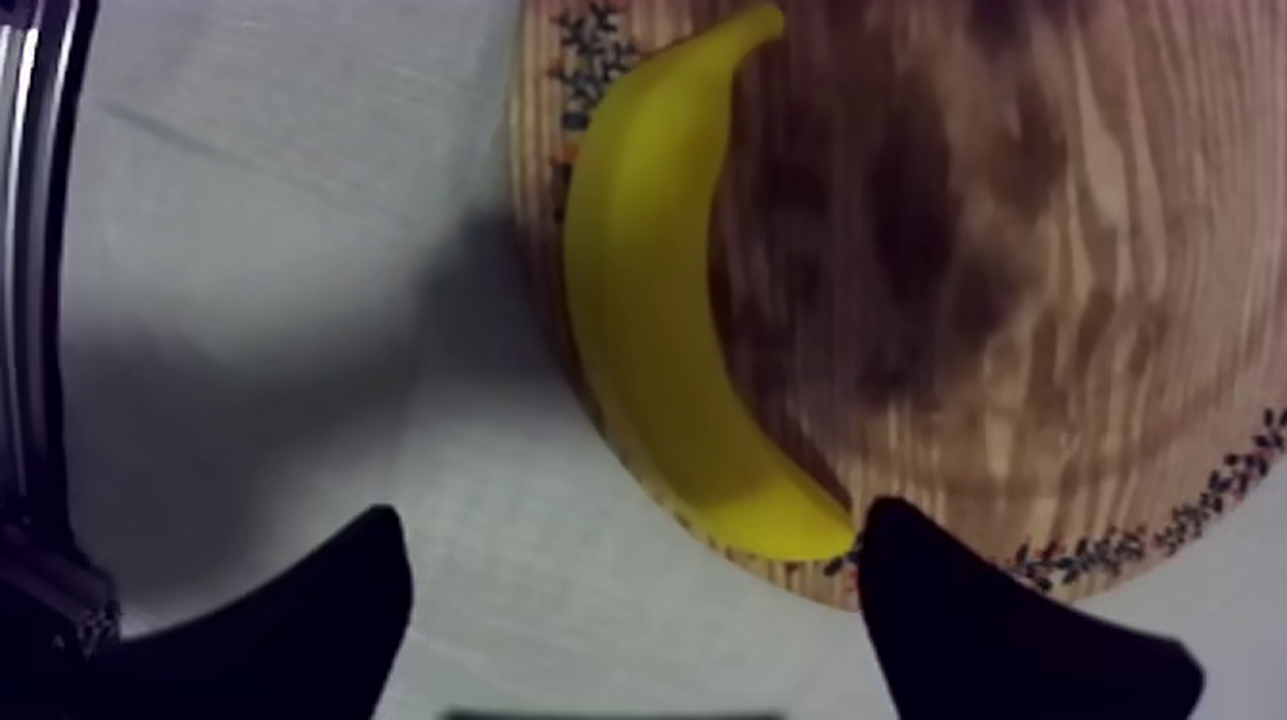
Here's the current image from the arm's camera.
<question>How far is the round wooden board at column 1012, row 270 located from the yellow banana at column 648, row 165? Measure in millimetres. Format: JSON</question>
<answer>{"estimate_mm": 112}</answer>
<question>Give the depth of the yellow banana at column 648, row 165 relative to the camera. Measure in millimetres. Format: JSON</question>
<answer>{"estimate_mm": 148}</answer>
